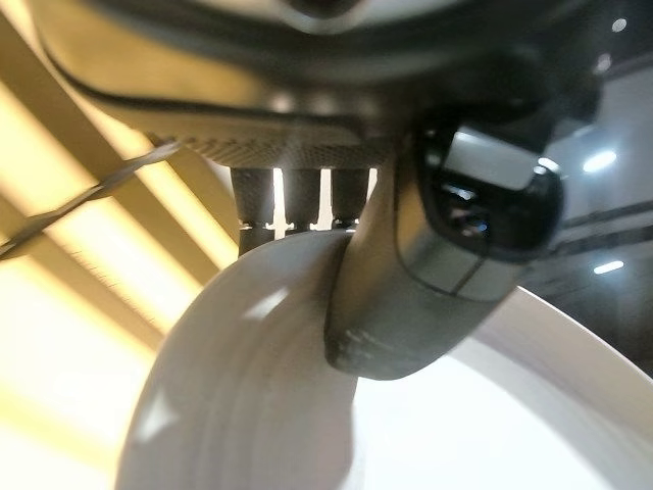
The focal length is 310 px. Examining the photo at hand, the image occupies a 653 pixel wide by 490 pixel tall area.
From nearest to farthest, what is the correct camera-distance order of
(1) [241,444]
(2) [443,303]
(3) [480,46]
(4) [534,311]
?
1. (3) [480,46]
2. (2) [443,303]
3. (1) [241,444]
4. (4) [534,311]

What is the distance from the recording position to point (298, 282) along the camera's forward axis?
99 mm

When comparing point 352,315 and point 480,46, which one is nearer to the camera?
point 480,46

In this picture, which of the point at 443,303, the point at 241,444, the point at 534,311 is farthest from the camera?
the point at 534,311

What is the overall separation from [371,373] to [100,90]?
0.289 ft

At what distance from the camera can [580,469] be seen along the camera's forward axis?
0.13m

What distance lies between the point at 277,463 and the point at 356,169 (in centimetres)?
9.8

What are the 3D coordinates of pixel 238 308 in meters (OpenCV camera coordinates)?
(-0.030, 0.016, 0.091)

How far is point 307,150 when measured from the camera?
69 mm

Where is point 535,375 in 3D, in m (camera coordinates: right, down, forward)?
(0.088, 0.054, 0.141)

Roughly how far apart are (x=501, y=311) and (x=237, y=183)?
0.409ft

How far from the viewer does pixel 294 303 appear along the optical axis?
0.10 meters

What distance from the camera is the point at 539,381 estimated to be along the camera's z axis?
0.14 metres

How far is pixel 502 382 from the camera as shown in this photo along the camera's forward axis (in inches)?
5.50

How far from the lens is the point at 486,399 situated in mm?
135

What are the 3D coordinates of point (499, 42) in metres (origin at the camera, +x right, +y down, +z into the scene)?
(0.022, -0.030, 0.043)

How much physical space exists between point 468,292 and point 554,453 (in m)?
0.12

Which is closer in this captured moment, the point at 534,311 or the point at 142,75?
the point at 142,75

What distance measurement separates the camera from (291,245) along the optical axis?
3.83 inches

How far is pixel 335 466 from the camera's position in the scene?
0.11 m

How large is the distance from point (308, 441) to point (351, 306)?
57mm
